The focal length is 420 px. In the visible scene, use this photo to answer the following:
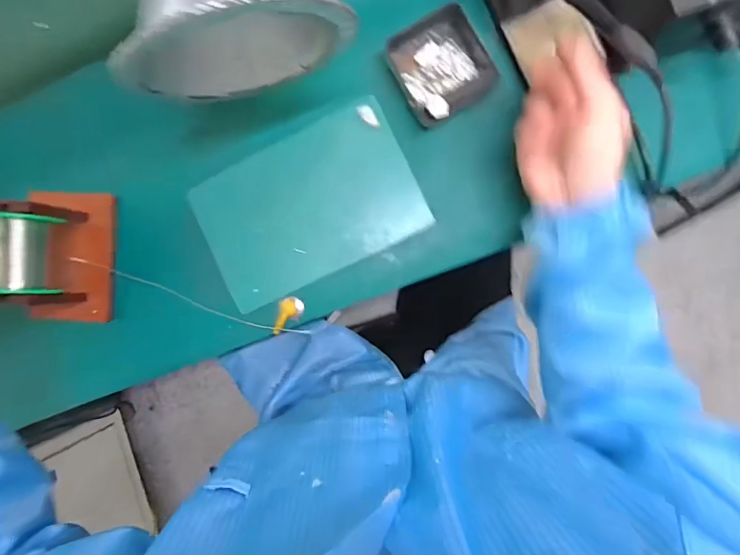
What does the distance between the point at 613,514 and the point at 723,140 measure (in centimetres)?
36.2

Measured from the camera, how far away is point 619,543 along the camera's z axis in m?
0.25

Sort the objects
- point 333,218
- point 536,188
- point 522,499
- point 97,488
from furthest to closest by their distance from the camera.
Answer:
point 97,488 > point 333,218 > point 536,188 > point 522,499

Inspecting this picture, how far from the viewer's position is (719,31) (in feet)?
1.23

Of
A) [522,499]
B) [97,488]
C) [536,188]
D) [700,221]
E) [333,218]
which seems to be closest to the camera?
[522,499]

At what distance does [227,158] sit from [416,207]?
22.7cm

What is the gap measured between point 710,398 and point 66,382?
1370mm

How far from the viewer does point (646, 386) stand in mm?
352

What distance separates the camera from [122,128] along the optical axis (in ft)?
1.34

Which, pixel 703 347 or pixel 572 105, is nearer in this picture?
pixel 572 105

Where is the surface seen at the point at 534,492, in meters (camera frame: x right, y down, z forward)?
(0.105, 0.141, 0.289)

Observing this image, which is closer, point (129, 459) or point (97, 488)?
point (97, 488)

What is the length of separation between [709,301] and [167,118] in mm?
1259

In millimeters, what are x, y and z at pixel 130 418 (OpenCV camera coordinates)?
(-710, 416, 1170)

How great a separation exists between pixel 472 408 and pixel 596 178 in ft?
0.74

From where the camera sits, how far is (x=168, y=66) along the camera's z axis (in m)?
0.29

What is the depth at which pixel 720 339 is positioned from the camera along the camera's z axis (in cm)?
111.2

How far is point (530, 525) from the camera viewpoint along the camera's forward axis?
0.26 m

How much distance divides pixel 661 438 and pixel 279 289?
33.2 centimetres

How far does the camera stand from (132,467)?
3.649 ft

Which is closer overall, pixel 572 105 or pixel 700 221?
pixel 572 105

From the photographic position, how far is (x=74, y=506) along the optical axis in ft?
3.03

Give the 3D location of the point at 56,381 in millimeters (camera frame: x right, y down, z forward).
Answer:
(-352, 117, 435)
